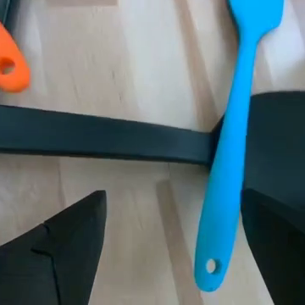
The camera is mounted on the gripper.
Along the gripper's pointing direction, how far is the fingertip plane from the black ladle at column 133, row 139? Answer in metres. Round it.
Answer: 0.02m or so.
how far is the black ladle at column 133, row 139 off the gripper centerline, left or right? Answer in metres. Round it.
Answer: Something like 0.02m to the left.
